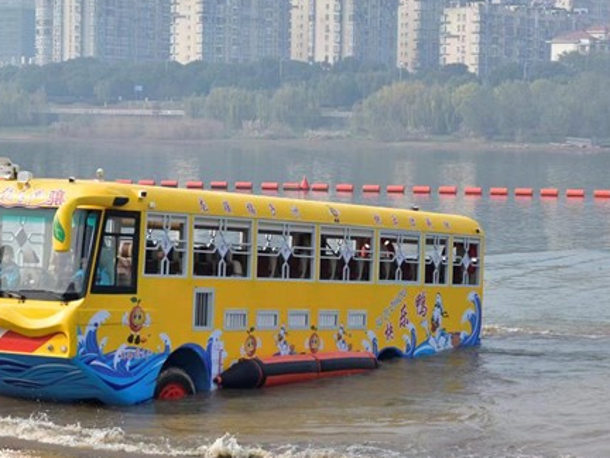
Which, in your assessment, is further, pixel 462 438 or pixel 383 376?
pixel 383 376

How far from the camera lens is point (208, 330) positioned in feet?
78.9

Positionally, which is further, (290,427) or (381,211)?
(381,211)

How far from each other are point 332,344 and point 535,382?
3.28m

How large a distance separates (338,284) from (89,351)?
244 inches

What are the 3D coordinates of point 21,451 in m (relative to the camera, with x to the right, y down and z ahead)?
(-2.98, 2.34, 19.08)

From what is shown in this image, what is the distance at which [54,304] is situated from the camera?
21.5 metres

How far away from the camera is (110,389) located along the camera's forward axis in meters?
22.2

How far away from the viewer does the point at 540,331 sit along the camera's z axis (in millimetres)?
36192

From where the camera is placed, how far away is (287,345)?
84.6ft

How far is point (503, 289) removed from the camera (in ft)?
152

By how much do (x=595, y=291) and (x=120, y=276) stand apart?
1022 inches

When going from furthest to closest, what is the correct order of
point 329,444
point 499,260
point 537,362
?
point 499,260, point 537,362, point 329,444

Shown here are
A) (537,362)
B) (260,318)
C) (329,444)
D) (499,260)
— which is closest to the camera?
(329,444)

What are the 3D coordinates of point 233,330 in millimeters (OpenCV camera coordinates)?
(-962, 1363, 24629)

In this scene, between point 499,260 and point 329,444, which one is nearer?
point 329,444

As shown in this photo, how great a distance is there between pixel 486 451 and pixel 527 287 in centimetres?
2662

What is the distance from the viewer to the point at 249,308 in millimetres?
24862

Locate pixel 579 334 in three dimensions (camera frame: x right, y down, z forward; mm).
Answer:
(5330, 2046, 35824)

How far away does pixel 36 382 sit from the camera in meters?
22.2

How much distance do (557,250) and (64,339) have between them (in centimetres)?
4076

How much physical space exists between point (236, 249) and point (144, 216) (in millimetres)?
2326

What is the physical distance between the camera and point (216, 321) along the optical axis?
24.2m
